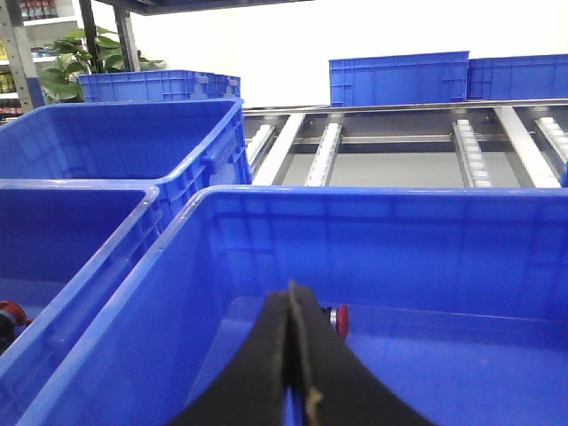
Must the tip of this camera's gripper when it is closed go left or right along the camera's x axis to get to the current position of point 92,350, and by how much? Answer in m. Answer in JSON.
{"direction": "left", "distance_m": 0.134}

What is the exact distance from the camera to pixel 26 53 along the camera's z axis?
4.847 ft

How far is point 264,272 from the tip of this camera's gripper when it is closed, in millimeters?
423

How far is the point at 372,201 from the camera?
0.451 metres

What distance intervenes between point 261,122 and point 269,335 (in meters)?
1.095

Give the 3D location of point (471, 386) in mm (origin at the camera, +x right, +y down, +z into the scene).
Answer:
(185, 178, 428)

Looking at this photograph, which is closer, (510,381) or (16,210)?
(510,381)

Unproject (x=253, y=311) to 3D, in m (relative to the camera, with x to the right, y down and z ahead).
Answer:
(-0.035, 0.134, 0.541)

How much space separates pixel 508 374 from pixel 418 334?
0.093m

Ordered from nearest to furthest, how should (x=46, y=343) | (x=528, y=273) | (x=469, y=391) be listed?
(x=46, y=343) < (x=469, y=391) < (x=528, y=273)

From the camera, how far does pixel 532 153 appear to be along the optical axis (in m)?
0.814

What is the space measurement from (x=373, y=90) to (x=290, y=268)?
104.9cm

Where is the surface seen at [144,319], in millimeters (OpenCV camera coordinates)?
(-115, 97, 369)

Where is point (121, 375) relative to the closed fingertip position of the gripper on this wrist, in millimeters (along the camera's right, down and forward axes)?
(-126, 101, 221)

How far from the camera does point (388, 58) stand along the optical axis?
1.382m

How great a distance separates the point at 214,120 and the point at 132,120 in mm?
169

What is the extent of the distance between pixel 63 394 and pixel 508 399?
37.9cm

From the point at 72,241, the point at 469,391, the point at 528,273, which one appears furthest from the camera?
the point at 72,241

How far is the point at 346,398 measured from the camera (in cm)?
6.7

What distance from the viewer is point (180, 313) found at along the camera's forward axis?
0.431 metres

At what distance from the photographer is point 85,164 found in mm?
925

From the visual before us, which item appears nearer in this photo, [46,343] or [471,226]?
[46,343]

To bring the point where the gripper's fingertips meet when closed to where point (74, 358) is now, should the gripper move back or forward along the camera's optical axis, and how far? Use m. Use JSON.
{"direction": "forward", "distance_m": 0.183}

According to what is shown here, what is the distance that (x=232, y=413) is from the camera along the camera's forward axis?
0.064 m

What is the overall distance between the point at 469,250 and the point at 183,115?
0.558 meters

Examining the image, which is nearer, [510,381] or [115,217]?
[510,381]

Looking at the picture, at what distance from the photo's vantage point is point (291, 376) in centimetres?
9.5
